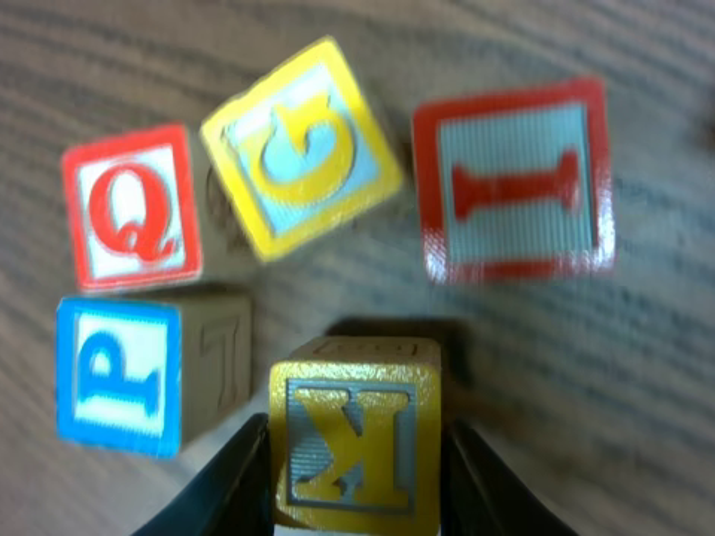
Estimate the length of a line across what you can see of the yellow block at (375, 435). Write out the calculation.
Physical size: about 2.9 cm
Opposite edges: (270, 434), (439, 437)
Size in pixels = sqrt((439 - 270)^2 + (437 - 434)^2) = 169 px
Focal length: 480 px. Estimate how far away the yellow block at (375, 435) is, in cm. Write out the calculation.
Distance = focal length * physical size / size in pixels = 480 * 2.9 / 169 = 8.2 cm
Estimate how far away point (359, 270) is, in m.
0.114
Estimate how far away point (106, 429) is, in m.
0.098
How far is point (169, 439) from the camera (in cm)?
9.4
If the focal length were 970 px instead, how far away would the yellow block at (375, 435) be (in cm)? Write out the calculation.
Distance = focal length * physical size / size in pixels = 970 * 2.9 / 169 = 16.6 cm
